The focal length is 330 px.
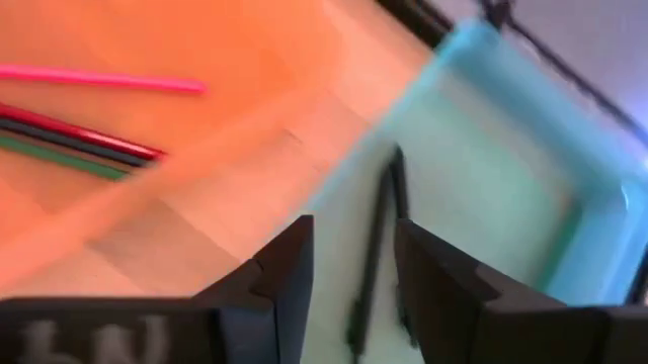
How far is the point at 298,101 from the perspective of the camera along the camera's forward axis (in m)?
0.250

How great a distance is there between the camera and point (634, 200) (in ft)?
0.879

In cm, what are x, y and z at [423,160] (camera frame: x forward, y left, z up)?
(26.2, -8.1, 1.6)

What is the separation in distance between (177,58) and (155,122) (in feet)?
0.171

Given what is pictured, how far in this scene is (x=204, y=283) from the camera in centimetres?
20.9

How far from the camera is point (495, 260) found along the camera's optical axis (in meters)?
0.257

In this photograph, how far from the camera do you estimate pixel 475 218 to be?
26.0 cm

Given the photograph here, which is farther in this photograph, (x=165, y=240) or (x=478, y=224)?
(x=478, y=224)

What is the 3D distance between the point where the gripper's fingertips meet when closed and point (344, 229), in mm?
129

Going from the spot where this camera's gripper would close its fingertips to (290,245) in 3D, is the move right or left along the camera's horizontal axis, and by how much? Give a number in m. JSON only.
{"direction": "left", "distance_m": 0.019}

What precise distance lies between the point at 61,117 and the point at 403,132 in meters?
0.242

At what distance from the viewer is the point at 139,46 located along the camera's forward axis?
23.3 cm

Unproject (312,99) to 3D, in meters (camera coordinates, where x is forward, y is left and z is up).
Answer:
(0.252, 0.008, 0.062)

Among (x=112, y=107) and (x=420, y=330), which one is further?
(x=112, y=107)

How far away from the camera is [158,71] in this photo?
0.761 feet

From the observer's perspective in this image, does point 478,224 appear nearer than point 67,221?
No

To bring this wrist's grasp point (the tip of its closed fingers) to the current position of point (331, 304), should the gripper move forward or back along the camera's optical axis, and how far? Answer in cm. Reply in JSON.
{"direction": "forward", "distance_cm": 11.4}

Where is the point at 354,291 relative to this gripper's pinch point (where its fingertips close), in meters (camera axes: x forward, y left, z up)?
(0.120, -0.012, -0.060)

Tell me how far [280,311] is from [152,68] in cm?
22.9

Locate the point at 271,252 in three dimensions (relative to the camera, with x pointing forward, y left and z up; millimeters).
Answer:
(79, 12, -17)

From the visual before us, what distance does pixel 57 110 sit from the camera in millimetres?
212

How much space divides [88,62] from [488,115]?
0.314 metres

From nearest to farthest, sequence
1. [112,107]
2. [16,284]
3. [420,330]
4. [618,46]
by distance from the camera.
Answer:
[420,330] → [16,284] → [112,107] → [618,46]

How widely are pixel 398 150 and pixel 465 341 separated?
20.8 centimetres

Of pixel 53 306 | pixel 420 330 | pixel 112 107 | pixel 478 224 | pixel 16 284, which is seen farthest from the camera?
pixel 478 224

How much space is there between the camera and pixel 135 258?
204 mm

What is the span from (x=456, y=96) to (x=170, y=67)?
9.06 inches
